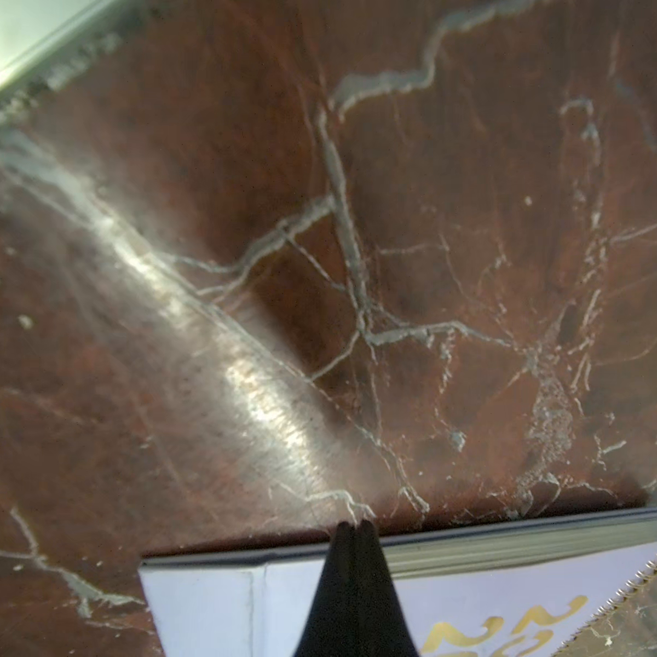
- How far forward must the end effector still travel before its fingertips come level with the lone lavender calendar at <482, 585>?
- Around 0.019 m.
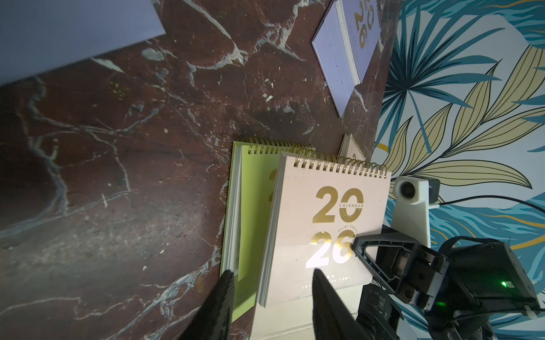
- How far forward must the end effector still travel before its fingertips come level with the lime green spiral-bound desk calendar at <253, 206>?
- Around 0.102 m.
